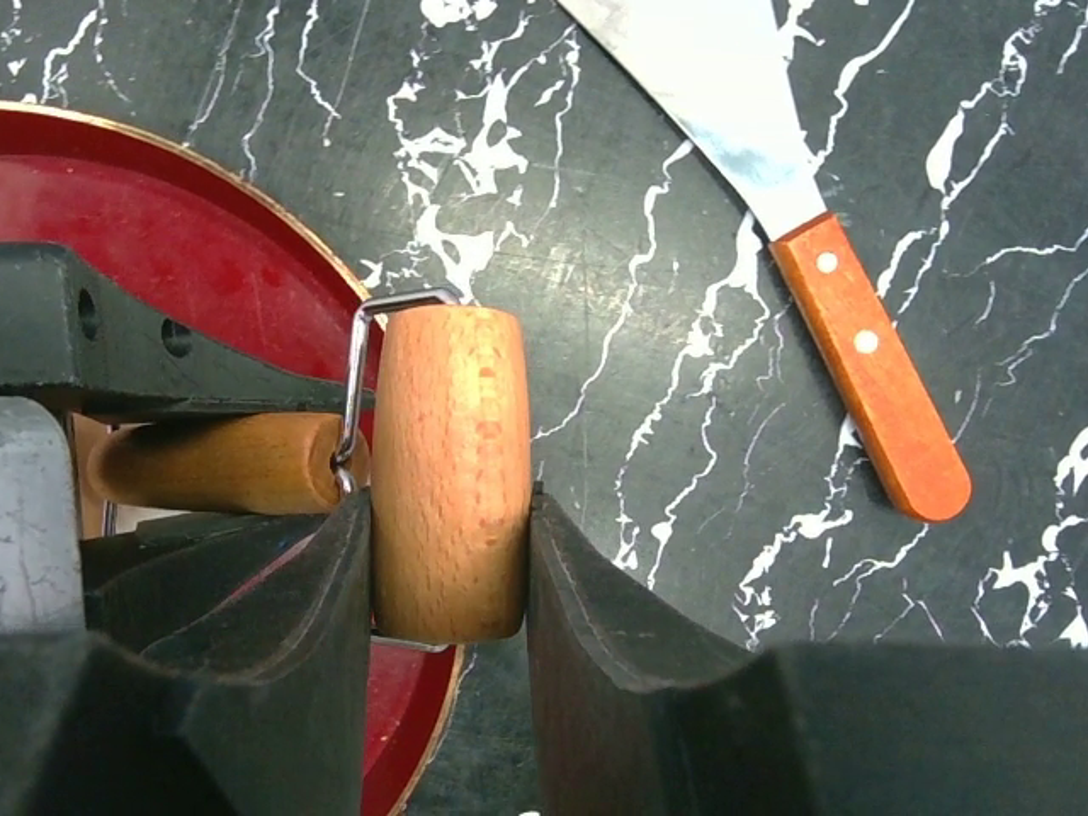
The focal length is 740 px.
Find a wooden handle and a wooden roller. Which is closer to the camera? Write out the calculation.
Wooden handle: at (915, 458), depth ≈ 25.4 cm
Wooden roller: at (249, 463), depth ≈ 15.7 cm
Comparison: 15.7 < 25.4
Closer: wooden roller
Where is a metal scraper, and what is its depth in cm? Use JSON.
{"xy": [694, 46], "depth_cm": 25.0}
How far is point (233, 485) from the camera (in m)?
0.160
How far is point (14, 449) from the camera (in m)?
0.064
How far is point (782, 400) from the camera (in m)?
0.267
